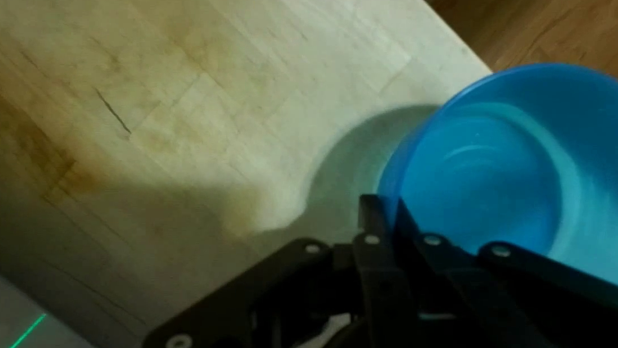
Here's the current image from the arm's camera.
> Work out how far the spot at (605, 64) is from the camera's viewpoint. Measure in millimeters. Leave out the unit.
1136
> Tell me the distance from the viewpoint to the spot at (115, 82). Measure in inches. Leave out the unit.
7.4
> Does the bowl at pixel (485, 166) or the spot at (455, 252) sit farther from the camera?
bowl at pixel (485, 166)
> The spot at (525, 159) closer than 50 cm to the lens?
Yes
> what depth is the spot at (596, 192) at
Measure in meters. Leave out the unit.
0.187
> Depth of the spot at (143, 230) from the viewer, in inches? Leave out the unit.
7.8
